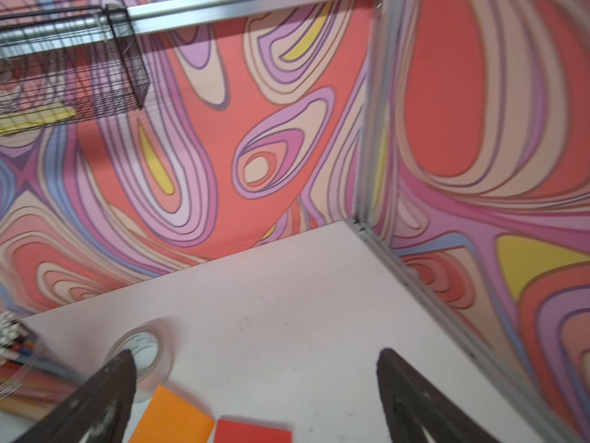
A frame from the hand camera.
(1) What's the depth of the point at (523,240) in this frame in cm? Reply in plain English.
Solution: The range from the camera to the point at (523,240) is 35.9 cm.
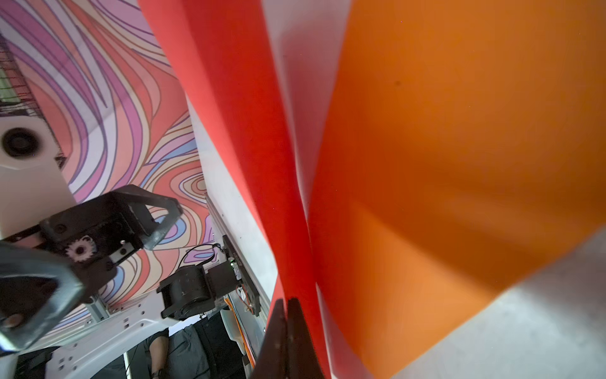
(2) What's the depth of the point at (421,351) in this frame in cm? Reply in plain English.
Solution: The range from the camera to the point at (421,351) is 11.4 cm.
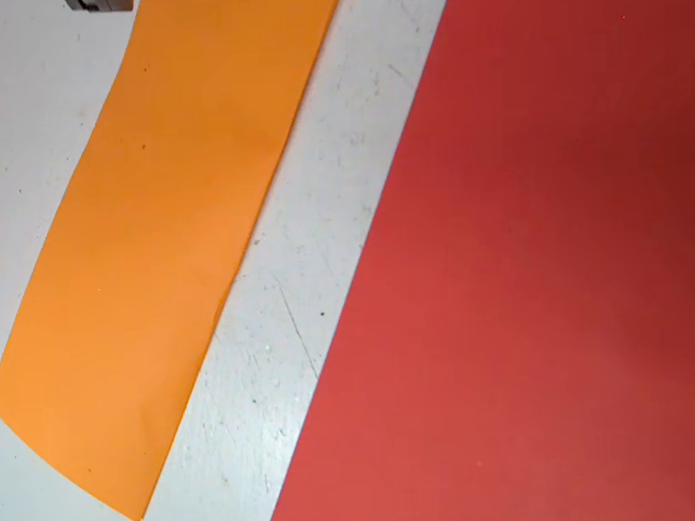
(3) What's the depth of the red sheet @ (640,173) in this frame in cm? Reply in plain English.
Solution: The range from the camera to the red sheet @ (640,173) is 18.3 cm.
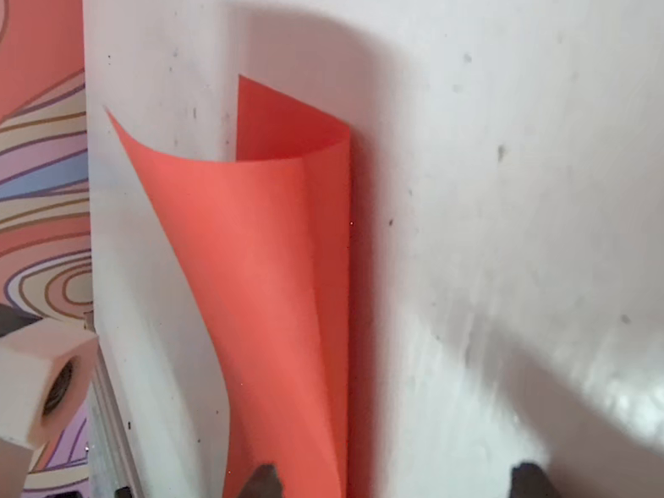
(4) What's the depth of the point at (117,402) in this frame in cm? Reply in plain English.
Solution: The range from the camera to the point at (117,402) is 51.9 cm.
